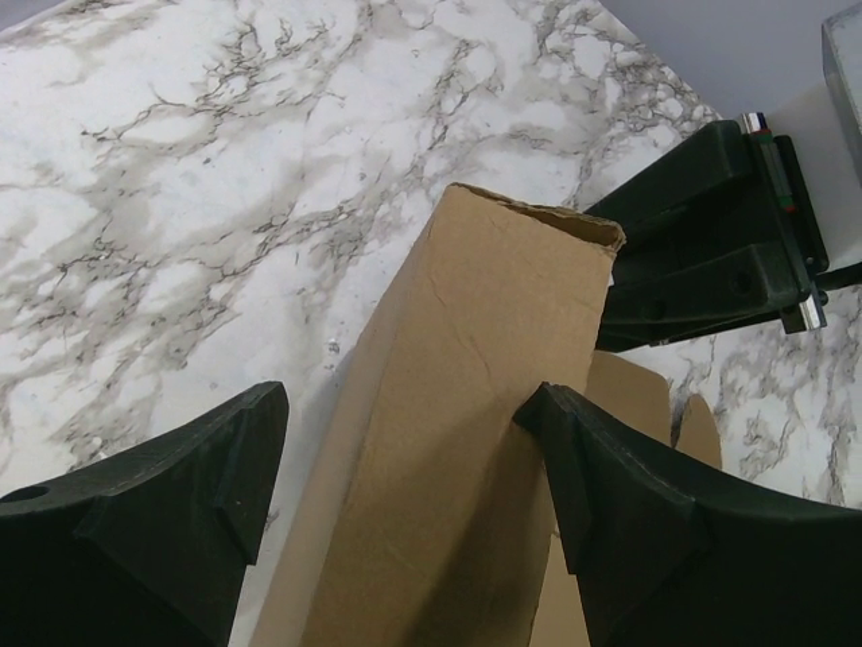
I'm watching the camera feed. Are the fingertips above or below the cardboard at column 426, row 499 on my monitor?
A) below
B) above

B)

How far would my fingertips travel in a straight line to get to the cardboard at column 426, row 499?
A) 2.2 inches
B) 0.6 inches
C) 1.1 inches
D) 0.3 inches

C)

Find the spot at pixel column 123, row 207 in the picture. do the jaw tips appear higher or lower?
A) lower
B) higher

A)

